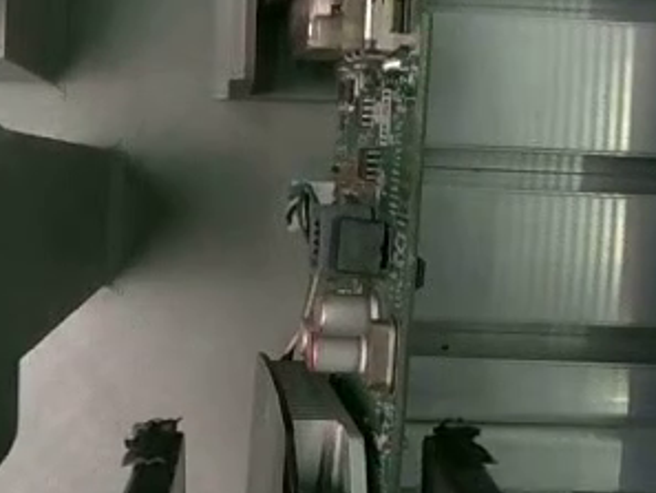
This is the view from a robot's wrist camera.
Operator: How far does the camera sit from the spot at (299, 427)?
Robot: 5.1 in.
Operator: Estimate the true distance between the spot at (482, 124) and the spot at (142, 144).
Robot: 3.0 in.
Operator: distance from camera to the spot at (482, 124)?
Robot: 7.9 in.
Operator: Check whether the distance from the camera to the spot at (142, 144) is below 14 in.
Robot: Yes.
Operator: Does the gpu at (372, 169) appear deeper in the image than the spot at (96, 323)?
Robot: No.
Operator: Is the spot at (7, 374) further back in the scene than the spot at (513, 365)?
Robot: No.
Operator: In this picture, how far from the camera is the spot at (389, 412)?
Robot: 4.8 in.
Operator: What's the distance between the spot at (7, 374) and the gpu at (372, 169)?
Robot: 3.0 in.
